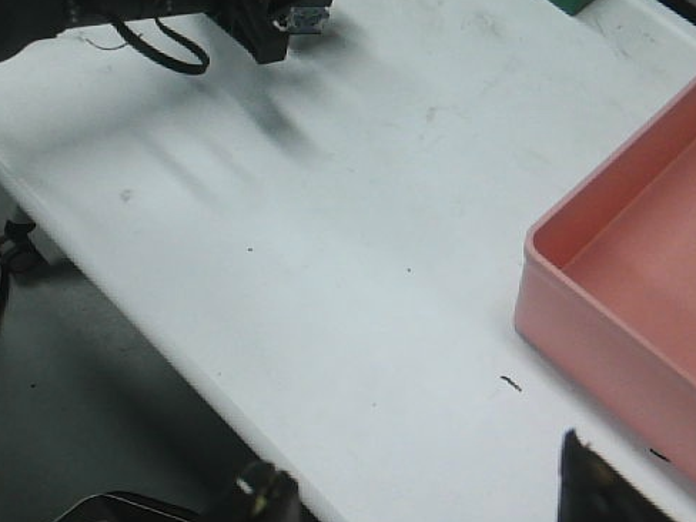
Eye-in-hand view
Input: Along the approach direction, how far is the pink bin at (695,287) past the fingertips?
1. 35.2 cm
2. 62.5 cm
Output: 1
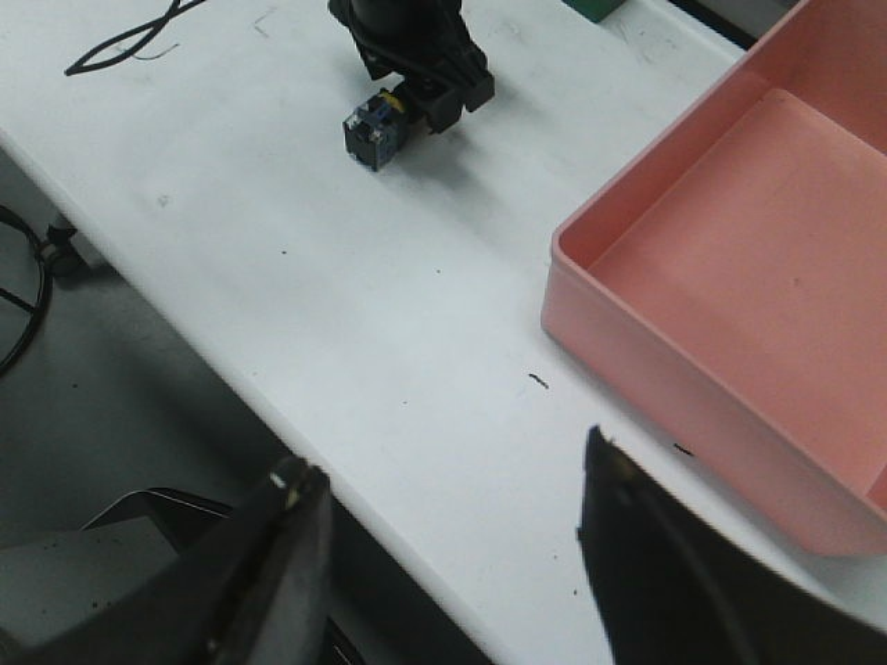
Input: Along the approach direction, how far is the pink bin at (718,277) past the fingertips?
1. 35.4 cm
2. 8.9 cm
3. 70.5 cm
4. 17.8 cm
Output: 1
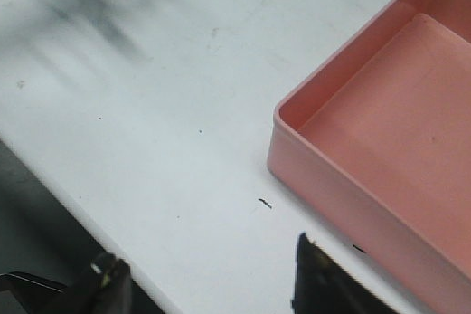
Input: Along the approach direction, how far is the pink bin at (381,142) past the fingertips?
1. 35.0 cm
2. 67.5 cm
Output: 1
